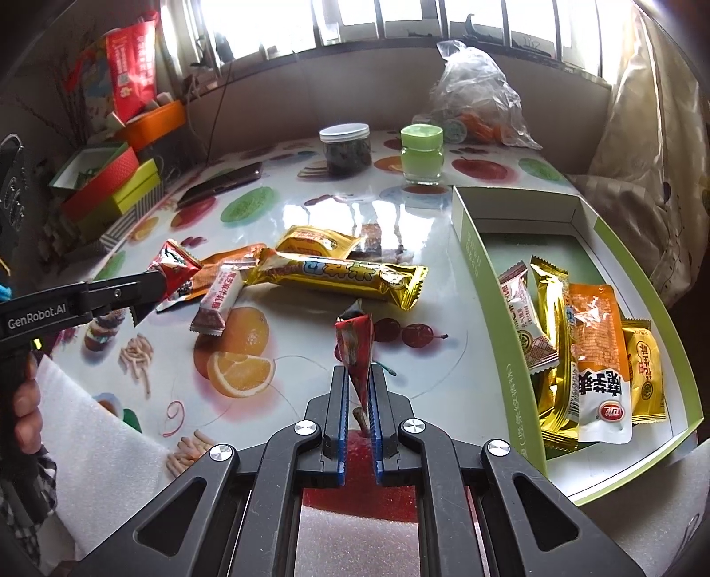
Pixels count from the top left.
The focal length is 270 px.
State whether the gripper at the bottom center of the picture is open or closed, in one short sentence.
The gripper is nearly closed, with its jaws pinched around a small packet.
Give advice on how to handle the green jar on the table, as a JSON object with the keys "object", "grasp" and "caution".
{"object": "green jar", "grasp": "Grip it around the sides of the body and keep it upright.", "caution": "Avoid lifting it by the lid, which might come loose, and don't squeeze too hard."}
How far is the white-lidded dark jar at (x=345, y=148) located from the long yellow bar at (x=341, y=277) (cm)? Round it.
24 cm
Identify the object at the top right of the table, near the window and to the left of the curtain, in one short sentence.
It is a clear plastic bag with something orange inside.
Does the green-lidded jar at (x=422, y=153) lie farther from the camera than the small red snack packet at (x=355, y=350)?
Yes
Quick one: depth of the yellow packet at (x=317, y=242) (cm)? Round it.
22 cm
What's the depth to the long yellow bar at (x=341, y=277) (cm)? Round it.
18 cm
